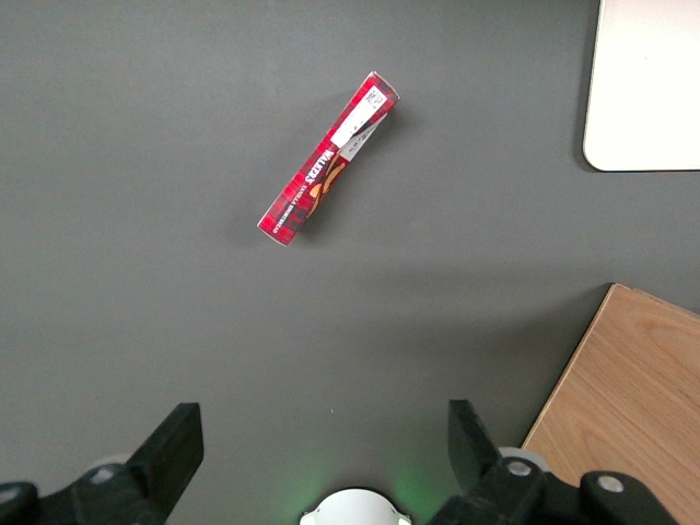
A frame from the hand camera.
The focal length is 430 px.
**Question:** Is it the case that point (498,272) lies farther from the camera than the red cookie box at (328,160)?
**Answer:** yes

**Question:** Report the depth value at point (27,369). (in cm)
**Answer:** 64.7 cm

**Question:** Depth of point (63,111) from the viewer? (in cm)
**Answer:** 54.8 cm

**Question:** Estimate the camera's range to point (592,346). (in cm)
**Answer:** 58.8 cm

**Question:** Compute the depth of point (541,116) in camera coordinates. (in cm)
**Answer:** 54.4 cm

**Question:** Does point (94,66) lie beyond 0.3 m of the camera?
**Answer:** yes

